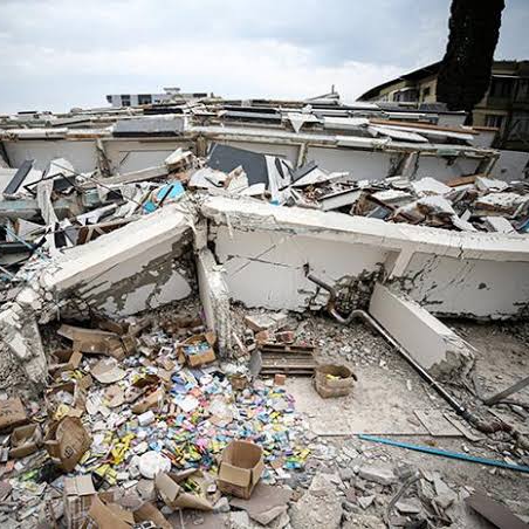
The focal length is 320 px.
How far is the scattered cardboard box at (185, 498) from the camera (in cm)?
180.0
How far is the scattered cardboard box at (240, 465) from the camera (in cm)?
188.9
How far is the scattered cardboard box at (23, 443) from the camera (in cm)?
223.6
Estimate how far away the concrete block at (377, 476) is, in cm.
204.3
